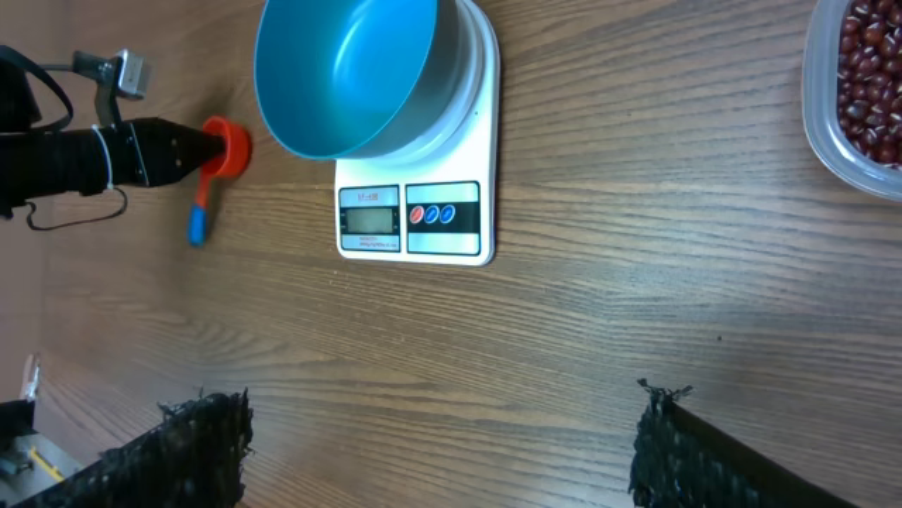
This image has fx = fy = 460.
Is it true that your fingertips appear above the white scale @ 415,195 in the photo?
no
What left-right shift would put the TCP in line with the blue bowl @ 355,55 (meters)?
left 0.078 m
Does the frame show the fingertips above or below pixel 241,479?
above
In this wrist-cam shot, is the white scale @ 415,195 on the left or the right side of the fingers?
left
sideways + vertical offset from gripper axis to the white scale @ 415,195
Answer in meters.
left 0.027 m, then down 0.039 m
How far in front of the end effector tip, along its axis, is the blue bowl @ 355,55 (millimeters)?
approximately 336 mm
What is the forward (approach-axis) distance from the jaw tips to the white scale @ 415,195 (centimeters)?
approximately 27.7 cm
